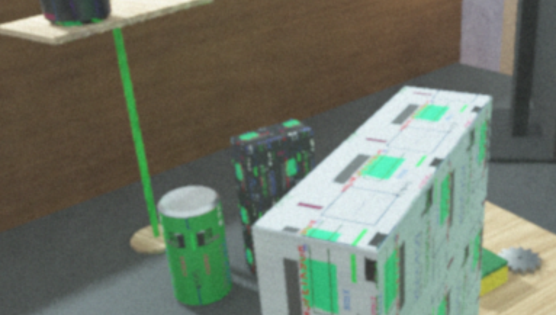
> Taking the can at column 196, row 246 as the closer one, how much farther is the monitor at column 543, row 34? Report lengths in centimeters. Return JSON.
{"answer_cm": 22.3}
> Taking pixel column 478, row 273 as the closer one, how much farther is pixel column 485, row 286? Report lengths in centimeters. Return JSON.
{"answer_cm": 27.5}
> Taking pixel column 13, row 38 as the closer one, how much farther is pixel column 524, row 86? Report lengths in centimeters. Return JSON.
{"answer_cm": 14.4}
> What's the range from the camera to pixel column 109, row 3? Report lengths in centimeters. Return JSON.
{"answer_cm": 74.9}
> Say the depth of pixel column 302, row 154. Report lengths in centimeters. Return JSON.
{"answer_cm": 77.9}
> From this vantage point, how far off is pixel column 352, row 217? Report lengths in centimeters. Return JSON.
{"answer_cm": 29.9}
